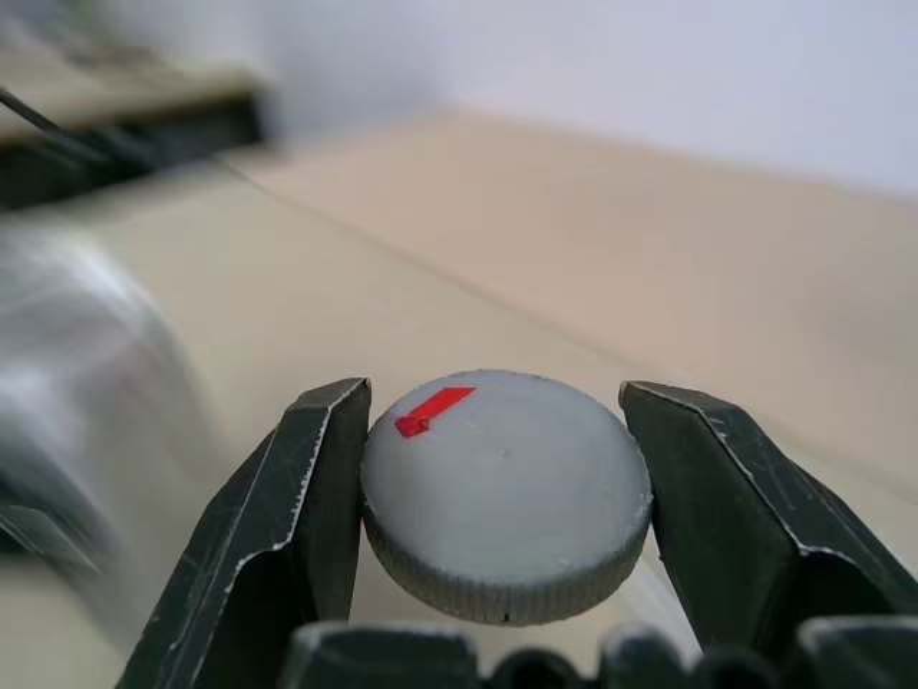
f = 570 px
Looking through the camera, the round grey lid is about 3 inches away.
